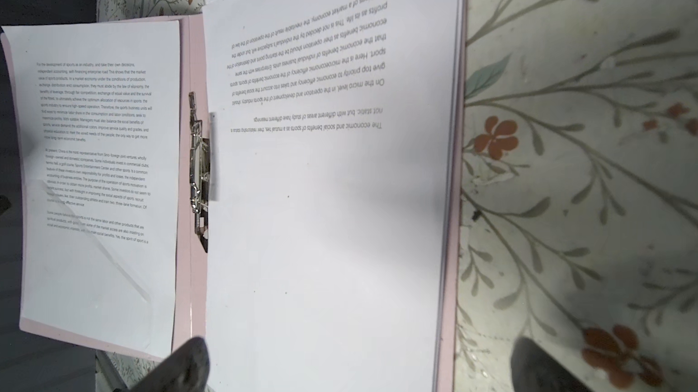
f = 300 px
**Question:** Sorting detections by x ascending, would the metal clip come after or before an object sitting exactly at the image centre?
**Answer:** Before

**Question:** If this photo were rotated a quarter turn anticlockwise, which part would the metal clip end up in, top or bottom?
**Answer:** Bottom

